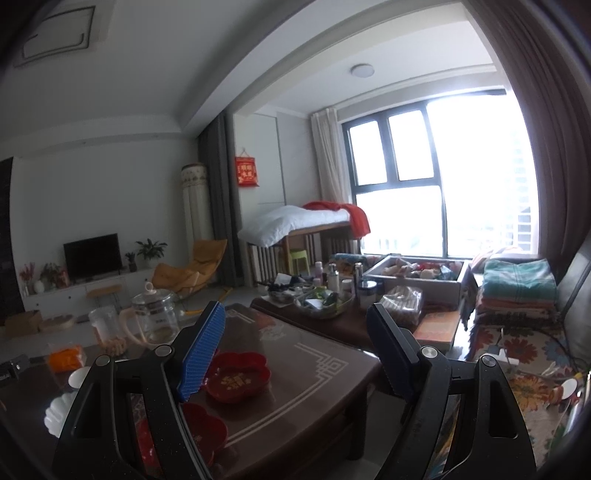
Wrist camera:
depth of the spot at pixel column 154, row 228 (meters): 2.8
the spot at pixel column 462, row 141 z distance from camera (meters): 2.1
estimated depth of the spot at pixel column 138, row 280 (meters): 2.5
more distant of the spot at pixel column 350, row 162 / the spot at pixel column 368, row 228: spot at pixel column 350, row 162
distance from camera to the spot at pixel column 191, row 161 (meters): 3.1
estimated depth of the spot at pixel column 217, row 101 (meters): 2.2
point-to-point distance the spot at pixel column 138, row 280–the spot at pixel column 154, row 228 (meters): 0.8
